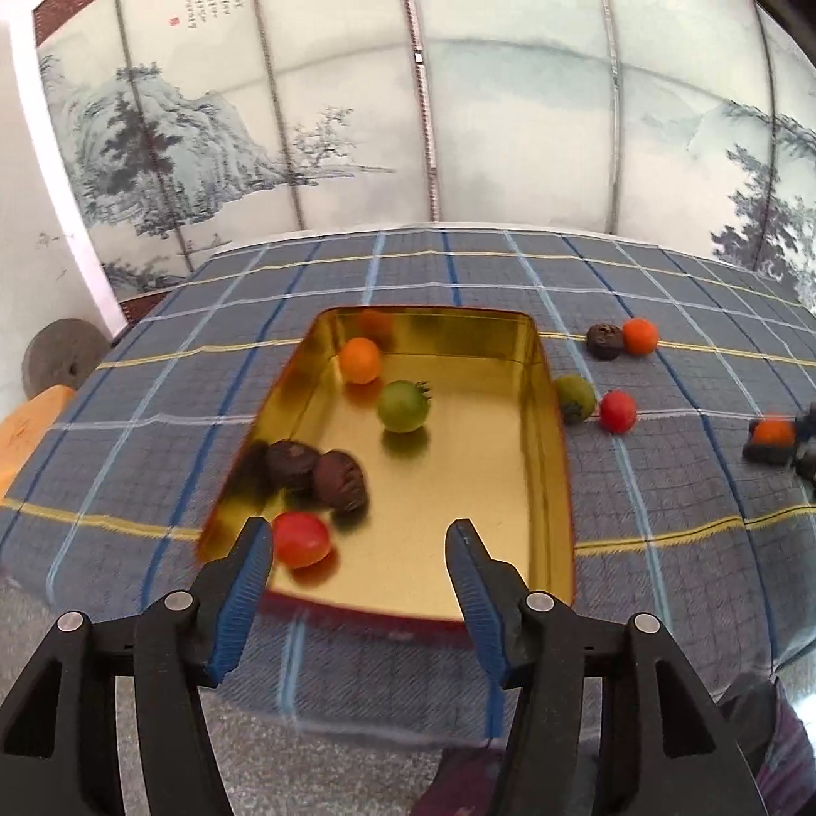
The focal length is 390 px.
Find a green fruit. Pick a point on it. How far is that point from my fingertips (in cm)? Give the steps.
Where the fingertips would meet: at (355, 525), depth ≈ 13.1 cm
Green fruit: at (404, 407), depth ≈ 25.0 cm
Forward = object depth - fingertip depth = 25.0 - 13.1 = 11.9 cm
Right of the fingertips ≈ 3.2 cm
Down from the fingertips ≈ -4.7 cm
Total distance = √(forward² + right² + down²) = √(11.9² + 3.2² + (-4.7)²) = 13.2 cm
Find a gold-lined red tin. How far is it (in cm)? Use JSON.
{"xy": [536, 476], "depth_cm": 22.6}
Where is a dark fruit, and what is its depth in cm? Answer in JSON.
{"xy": [604, 341], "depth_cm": 29.0}
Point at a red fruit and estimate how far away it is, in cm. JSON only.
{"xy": [618, 412], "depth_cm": 22.6}
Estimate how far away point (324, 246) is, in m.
0.58
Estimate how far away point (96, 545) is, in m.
0.23
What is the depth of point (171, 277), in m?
1.38
